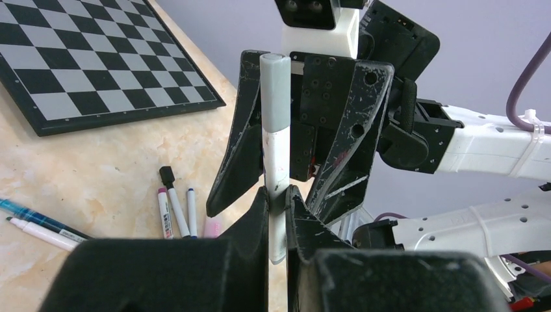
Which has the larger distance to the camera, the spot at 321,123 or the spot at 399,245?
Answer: spot at 321,123
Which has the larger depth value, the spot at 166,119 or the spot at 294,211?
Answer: spot at 166,119
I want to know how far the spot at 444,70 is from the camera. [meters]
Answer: 0.556
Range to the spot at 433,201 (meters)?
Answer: 0.681
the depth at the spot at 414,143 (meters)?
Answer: 0.260
